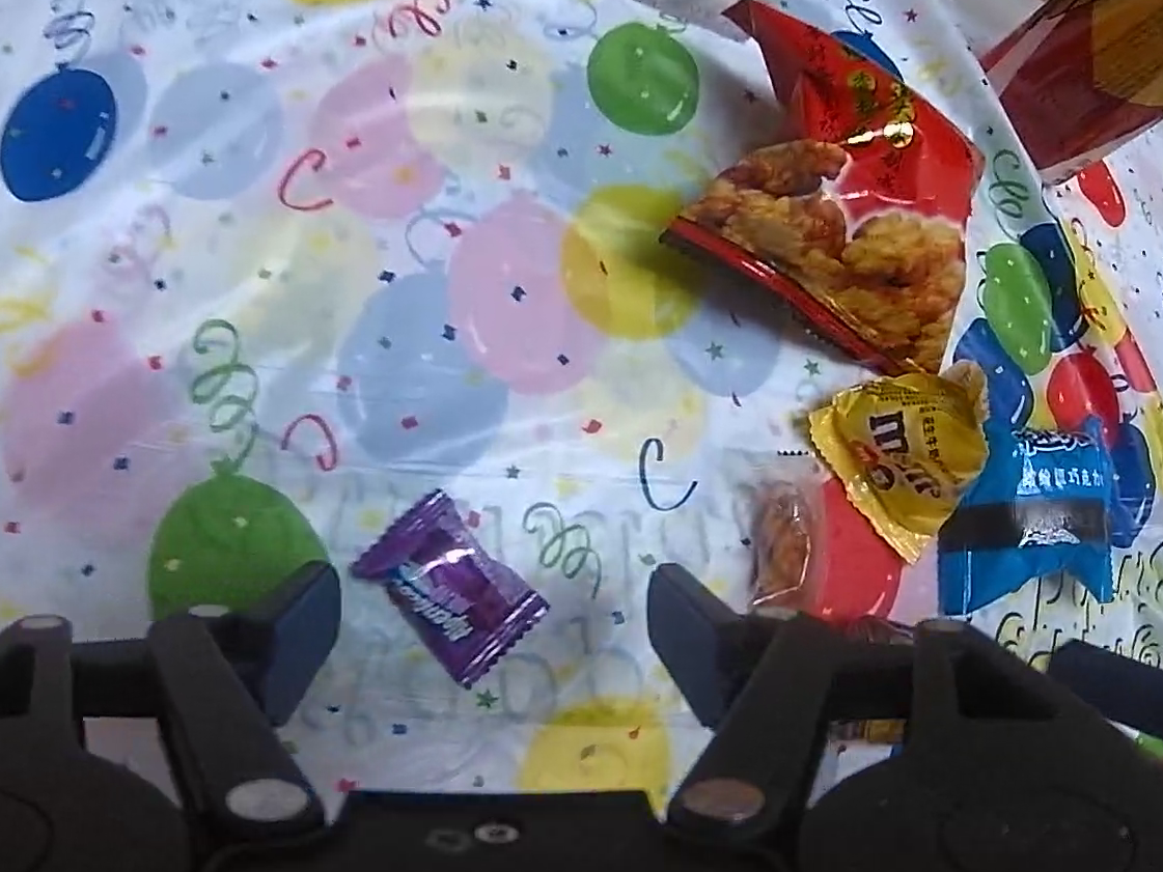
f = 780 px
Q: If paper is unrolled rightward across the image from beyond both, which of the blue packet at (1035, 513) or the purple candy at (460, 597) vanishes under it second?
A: The blue packet
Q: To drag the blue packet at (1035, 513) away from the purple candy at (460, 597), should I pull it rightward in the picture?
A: Yes
